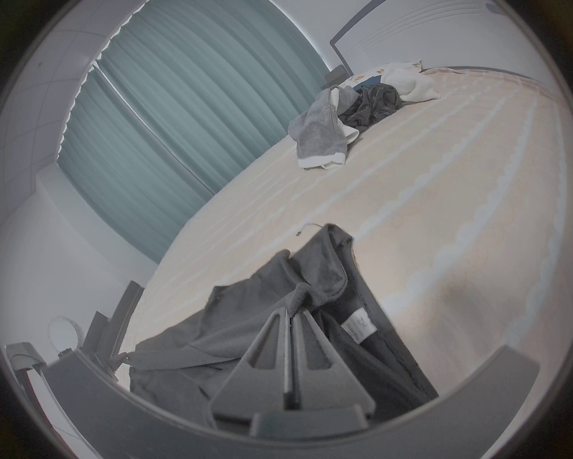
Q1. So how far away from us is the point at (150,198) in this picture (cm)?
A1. ~145.8cm.

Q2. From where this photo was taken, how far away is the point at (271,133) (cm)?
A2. ~133.0cm.

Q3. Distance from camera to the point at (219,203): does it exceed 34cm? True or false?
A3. True.

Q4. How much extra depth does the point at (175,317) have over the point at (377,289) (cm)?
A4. ~16.7cm.

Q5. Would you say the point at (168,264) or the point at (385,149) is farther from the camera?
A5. The point at (168,264).

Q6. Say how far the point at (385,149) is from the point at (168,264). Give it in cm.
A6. ~96.5cm.

